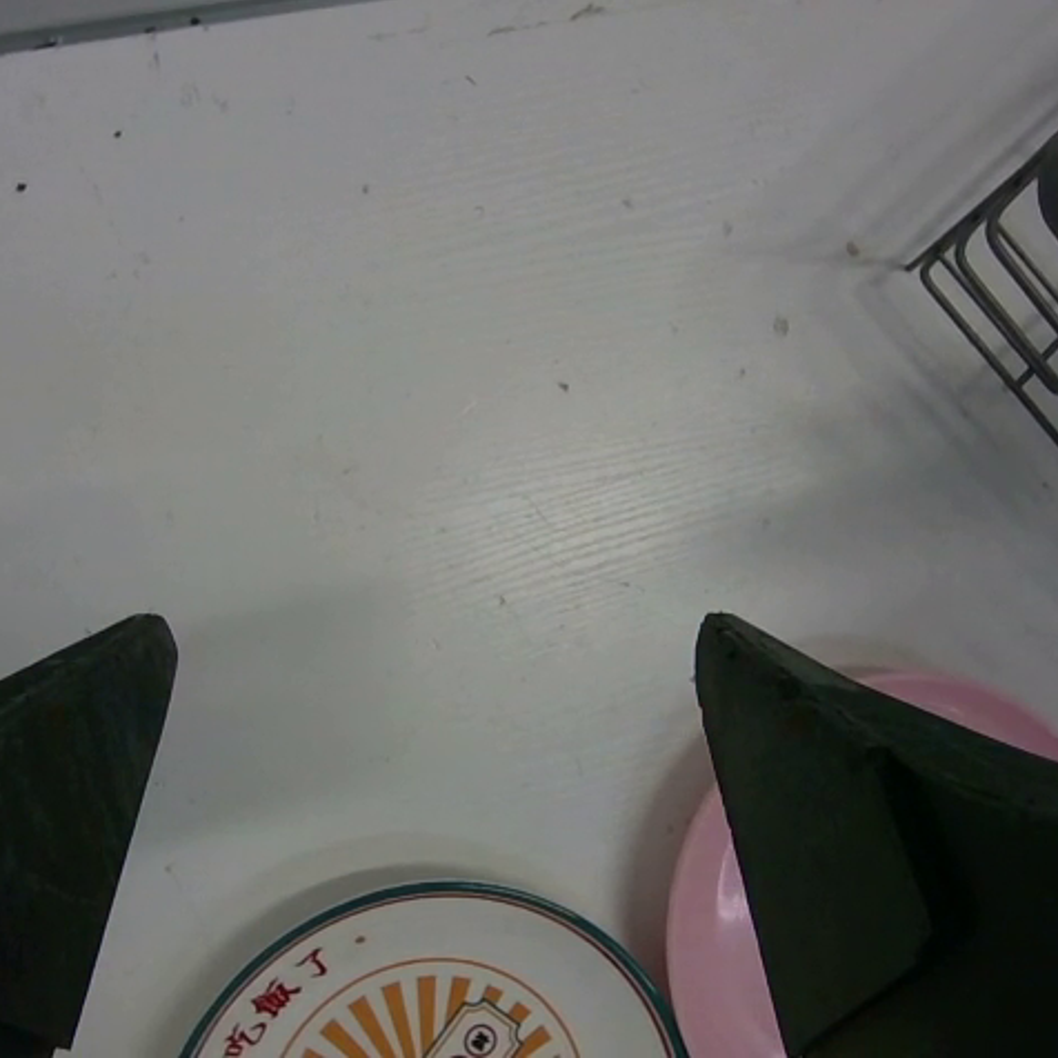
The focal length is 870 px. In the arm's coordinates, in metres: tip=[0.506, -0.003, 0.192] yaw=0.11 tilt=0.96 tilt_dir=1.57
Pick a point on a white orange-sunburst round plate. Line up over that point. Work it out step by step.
White orange-sunburst round plate: pixel (414, 970)
Where the gripper would land: (376, 613)
Offset right in the image ≈ 0.013 m
Offset up in the image ≈ -0.133 m
Image right, in the arm's axes = (cos(yaw), sin(yaw)) = (cos(0.11), sin(0.11)) = (0.994, 0.110)
Image up, in the arm's axes = (-sin(yaw), cos(yaw)) = (-0.110, 0.994)
Move = offset right * image right + offset up * image up = 0.013 * (0.994, 0.110) + (-0.133) * (-0.110, 0.994) = (0.028, -0.131) m
New position = tip + move = (0.506, -0.003) + (0.028, -0.131) = (0.534, -0.134) m
Distance to move = sqrt(0.028^2 + (-0.131)^2) = 0.134 m
Lined up before the move (within 0.02 m)? 0.134 >= 0.02, so no
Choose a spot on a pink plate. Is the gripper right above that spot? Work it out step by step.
Pink plate: pixel (714, 963)
Where the gripper would land: (376, 613)
Offset right in the image ≈ 0.130 m
Offset up in the image ≈ -0.137 m
Image right, in the arm's axes = (cos(yaw), sin(yaw)) = (cos(0.11), sin(0.11)) = (0.994, 0.110)
Image up, in the arm's axes = (-sin(yaw), cos(yaw)) = (-0.110, 0.994)
Move = offset right * image right + offset up * image up = 0.130 * (0.994, 0.110) + (-0.137) * (-0.110, 0.994) = (0.144, -0.122) m
New position = tip + move = (0.506, -0.003) + (0.144, -0.122) = (0.650, -0.125) m
Distance to move = sqrt(0.144^2 + (-0.122)^2) = 0.189 m
Lined up (within 0.02 m)? 0.189 >= 0.02, so no
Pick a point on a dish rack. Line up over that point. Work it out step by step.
Dish rack: pixel (1050, 274)
Where the gripper would land: (376, 613)
Offset right in the image ≈ 0.288 m
Offset up in the image ≈ 0.141 m
Image right, in the arm's axes = (cos(yaw), sin(yaw)) = (cos(0.11), sin(0.11)) = (0.994, 0.110)
Image up, in the arm's axes = (-sin(yaw), cos(yaw)) = (-0.110, 0.994)
Move = offset right * image right + offset up * image up = 0.288 * (0.994, 0.110) + 0.141 * (-0.110, 0.994) = (0.271, 0.172) m
New position = tip + move = (0.506, -0.003) + (0.271, 0.172) = (0.777, 0.169) m
Distance to move = sqrt(0.271^2 + 0.172^2) = 0.321 m
Lined up before the move (within 0.02 m)? 0.321 >= 0.02, so no
